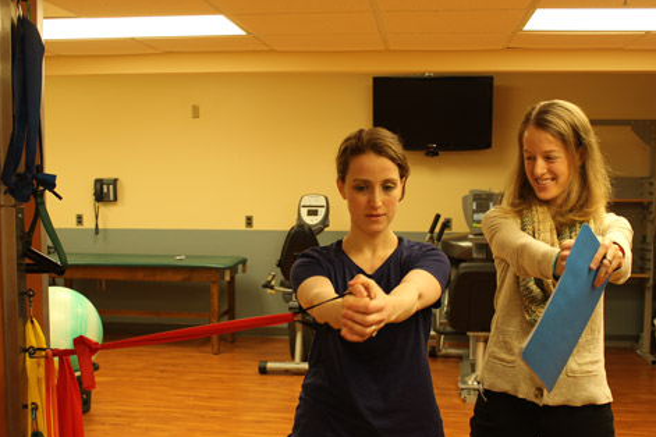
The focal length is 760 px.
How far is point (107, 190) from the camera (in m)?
7.152
